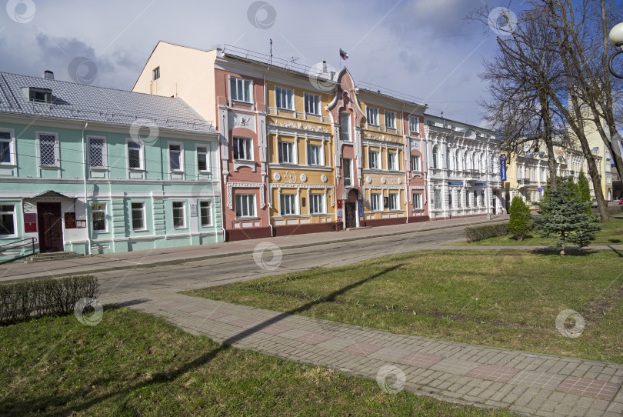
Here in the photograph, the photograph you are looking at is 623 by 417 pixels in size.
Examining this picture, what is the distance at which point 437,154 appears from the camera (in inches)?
1986

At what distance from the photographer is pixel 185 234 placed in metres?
27.8

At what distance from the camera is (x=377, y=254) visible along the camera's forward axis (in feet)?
64.7

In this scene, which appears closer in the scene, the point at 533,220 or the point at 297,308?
the point at 297,308

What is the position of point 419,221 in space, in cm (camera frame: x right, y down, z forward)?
(1132, 133, 4703)

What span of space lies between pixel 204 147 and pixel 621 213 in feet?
139

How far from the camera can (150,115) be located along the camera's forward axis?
2789 cm

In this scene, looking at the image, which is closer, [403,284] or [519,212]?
[403,284]

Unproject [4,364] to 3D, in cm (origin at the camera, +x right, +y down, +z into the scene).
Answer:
(-403, 205, 590)

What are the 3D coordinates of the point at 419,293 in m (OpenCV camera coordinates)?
(2.40, 1.89, 9.97)

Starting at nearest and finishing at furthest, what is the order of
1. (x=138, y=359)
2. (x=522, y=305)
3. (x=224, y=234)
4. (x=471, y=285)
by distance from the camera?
(x=138, y=359) → (x=522, y=305) → (x=471, y=285) → (x=224, y=234)

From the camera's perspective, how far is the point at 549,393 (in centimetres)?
450

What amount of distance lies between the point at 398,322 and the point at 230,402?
3.80m

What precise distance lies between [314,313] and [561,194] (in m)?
11.0

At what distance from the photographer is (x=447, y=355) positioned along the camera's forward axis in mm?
5820

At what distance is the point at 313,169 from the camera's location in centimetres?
3600

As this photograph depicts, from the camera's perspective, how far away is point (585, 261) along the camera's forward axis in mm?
13578

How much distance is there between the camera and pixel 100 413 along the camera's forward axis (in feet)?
14.5

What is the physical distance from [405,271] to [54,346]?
30.3 feet

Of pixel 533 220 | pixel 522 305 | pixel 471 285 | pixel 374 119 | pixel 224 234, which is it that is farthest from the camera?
pixel 374 119

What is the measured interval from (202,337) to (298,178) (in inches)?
1107

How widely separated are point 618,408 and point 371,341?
123 inches

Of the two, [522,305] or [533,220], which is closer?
[522,305]
